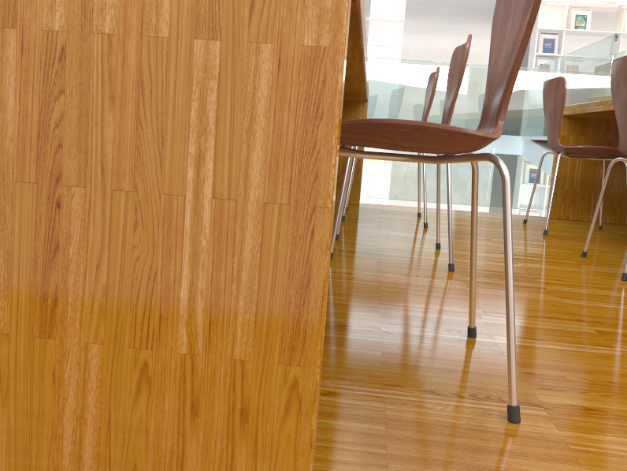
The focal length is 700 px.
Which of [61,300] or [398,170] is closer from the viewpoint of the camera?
[61,300]

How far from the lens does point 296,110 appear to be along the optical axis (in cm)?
62

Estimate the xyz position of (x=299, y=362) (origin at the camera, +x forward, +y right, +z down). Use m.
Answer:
(0.66, -0.01, 0.12)

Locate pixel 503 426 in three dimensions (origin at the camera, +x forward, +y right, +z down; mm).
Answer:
(971, 259, 259)

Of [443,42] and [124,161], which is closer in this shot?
[124,161]

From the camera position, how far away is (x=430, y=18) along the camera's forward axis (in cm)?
1137

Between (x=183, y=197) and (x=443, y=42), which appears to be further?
(x=443, y=42)

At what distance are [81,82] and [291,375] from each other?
0.34 m

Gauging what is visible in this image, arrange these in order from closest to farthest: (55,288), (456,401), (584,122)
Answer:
(55,288) → (456,401) → (584,122)

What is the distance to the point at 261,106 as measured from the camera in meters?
0.63

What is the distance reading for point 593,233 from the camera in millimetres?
3300

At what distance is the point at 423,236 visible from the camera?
278 cm

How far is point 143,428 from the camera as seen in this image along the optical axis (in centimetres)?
68

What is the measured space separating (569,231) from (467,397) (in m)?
2.46

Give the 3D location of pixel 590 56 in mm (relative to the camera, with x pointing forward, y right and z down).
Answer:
(5886, 2315, -1497)

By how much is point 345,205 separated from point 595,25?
378 inches

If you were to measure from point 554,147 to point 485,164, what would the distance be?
0.66 metres

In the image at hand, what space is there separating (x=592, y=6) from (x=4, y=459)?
990 cm

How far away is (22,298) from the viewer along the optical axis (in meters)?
0.67

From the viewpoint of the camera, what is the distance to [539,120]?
3.84 meters

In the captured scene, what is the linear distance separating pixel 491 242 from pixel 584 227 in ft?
3.38

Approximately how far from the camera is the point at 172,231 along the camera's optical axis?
2.13 feet

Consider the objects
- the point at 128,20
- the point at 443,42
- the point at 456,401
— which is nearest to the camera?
the point at 128,20
